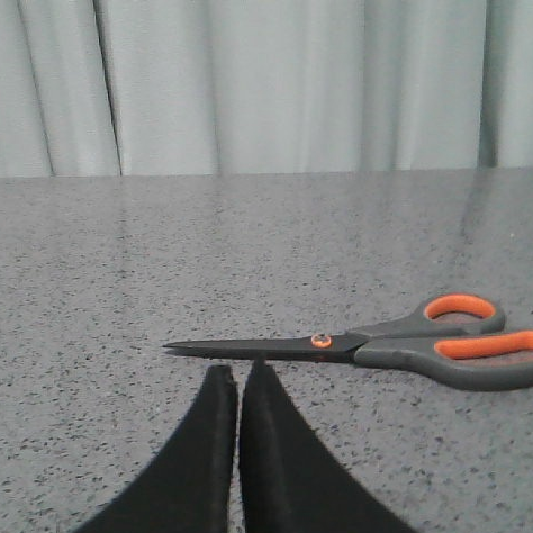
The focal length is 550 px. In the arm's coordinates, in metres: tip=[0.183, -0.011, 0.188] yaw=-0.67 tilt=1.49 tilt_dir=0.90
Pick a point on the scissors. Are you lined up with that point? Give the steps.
Scissors: pixel (453, 342)
Going straight down, the gripper lands: below the picture
Offset right in the picture: about 0.112 m
Offset up in the picture: about 0.142 m
Picture right, in the arm's axes = (cos(yaw), sin(yaw)) = (cos(-0.67), sin(-0.67)) = (0.784, -0.621)
Picture up, in the arm's axes = (-sin(yaw), cos(yaw)) = (0.621, 0.784)
Move = offset right * picture right + offset up * picture up = 0.112 * (0.784, -0.621) + 0.142 * (0.621, 0.784) = (0.176, 0.042) m
New position = tip + move = (0.183, -0.011) + (0.176, 0.042) = (0.359, 0.031) m
Length of the move = sqrt(0.176^2 + 0.042^2) = 0.181 m
Lined up (within 0.02 m)? 0.181 >= 0.02, so no
